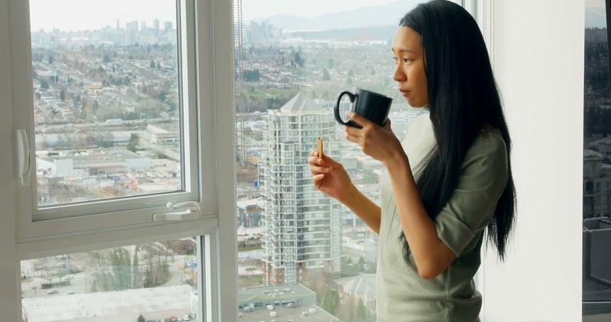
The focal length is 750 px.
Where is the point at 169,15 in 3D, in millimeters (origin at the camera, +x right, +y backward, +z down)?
(-392, -2172, -422)

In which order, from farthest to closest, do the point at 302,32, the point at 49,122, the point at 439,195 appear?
the point at 302,32 → the point at 49,122 → the point at 439,195

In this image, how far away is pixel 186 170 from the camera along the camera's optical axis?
2.22 meters

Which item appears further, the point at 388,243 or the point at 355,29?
the point at 355,29

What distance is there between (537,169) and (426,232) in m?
1.18

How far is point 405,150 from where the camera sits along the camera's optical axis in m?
1.73

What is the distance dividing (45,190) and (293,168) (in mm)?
750

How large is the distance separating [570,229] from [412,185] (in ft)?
3.55

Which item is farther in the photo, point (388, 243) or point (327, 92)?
point (327, 92)

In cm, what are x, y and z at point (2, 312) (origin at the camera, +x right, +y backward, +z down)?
(-78, -195, 39)

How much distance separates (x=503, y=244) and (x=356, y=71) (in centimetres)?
109

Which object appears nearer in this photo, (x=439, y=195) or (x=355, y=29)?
(x=439, y=195)

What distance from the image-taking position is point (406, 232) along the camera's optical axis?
4.77 feet

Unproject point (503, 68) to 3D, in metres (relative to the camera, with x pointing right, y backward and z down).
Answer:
(0.70, -2.63, -0.33)

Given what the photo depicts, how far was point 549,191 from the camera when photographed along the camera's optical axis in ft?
7.93

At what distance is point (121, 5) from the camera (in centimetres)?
211

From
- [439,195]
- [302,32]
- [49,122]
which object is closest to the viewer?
[439,195]

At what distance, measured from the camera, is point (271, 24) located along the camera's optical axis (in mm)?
2327

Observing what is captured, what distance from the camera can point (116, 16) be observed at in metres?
2.11

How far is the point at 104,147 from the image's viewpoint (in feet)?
6.91

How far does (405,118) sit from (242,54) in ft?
2.20

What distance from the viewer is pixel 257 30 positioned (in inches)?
90.6

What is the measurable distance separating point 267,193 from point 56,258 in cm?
66
